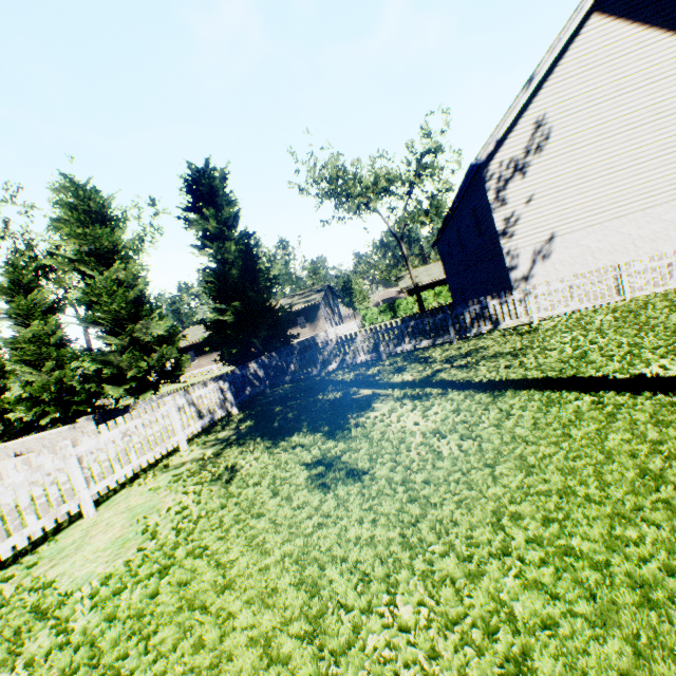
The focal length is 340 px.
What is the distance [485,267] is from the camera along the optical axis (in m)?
15.8

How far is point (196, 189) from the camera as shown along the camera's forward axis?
56.5 feet

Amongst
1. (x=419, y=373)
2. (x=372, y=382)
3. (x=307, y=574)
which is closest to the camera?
(x=307, y=574)

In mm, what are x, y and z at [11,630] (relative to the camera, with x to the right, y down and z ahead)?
(-3317, 2963, 3430)

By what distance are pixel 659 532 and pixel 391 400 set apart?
5.29m

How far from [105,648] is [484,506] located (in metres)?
3.46

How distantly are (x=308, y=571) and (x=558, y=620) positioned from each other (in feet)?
6.10

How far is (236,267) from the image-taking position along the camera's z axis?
17.1m

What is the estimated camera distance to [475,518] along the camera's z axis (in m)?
3.00

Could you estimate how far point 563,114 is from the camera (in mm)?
11648

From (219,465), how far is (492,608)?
5540 millimetres

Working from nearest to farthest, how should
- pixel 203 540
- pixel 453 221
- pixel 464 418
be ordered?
pixel 203 540 < pixel 464 418 < pixel 453 221

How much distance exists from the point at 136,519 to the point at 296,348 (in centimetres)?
1321

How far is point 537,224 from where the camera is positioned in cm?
1223

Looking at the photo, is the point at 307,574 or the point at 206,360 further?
the point at 206,360

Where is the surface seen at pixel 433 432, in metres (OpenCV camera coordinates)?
(1.43, 1.41, 5.05)

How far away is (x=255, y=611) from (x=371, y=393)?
6.21 meters

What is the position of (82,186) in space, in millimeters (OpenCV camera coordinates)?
(-13879, -8247, 18391)

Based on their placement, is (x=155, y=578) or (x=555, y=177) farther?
(x=555, y=177)

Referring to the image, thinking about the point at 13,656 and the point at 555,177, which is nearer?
the point at 13,656

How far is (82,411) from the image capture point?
813 inches

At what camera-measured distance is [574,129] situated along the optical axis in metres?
11.6

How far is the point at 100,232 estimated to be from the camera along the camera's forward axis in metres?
18.1
